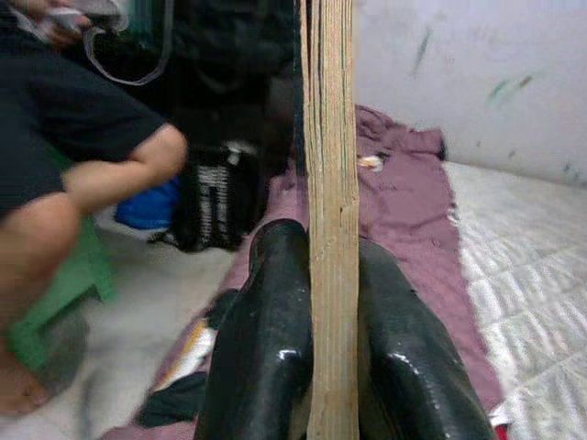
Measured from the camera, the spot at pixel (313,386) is 65 mm away.
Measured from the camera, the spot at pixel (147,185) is 904 mm away.
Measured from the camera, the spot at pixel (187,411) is 416 mm away.
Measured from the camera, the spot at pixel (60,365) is 914 mm away.
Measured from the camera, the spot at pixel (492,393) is 467 mm away.
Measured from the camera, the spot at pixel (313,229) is 69 mm away.
